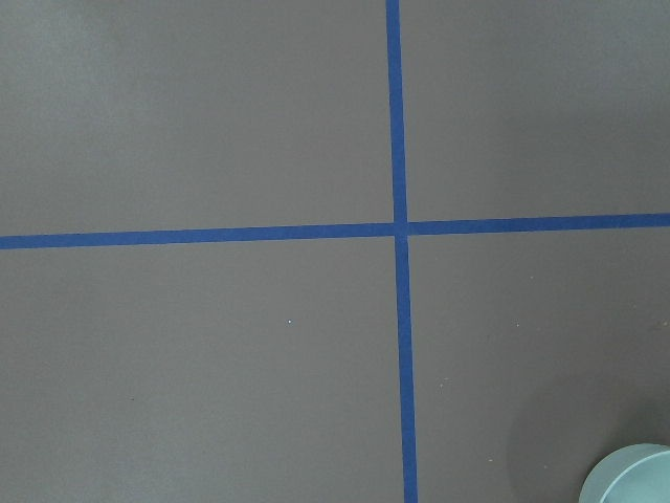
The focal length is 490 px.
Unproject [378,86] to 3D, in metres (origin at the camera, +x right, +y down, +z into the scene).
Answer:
(0.033, -0.126, 0.367)

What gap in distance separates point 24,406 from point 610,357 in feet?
1.459

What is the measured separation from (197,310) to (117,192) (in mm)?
110

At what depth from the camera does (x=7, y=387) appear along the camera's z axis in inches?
14.72

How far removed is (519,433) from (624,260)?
14.9 centimetres

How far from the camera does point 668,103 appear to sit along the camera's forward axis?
35.9 cm

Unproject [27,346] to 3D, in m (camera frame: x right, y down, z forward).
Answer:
(-0.237, 0.072, 0.374)

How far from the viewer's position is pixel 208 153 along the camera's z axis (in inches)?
14.61

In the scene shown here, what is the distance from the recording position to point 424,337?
0.363 m

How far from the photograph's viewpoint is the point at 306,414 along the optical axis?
365mm

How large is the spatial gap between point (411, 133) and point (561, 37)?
13.3 cm

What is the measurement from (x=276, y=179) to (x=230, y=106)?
0.067m

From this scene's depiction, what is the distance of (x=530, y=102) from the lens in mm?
362

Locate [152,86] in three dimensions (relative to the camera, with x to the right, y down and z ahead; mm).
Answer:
(-141, -129, 374)

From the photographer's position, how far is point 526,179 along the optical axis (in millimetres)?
362

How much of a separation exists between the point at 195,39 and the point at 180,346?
235 mm

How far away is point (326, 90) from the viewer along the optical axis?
1.208ft

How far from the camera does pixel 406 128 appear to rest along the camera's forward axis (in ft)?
1.199
